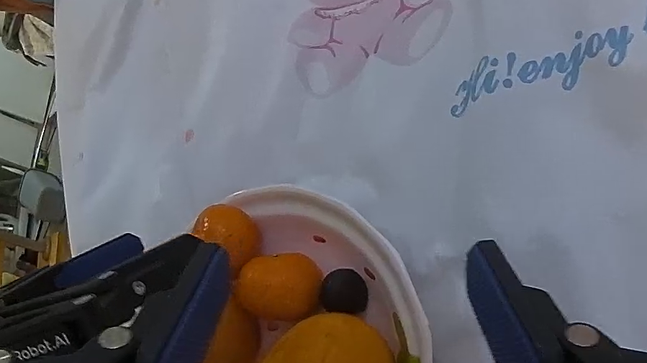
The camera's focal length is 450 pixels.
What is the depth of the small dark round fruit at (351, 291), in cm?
22.0
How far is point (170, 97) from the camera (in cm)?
34.6
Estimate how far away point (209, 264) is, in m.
0.107
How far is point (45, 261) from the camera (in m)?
1.238
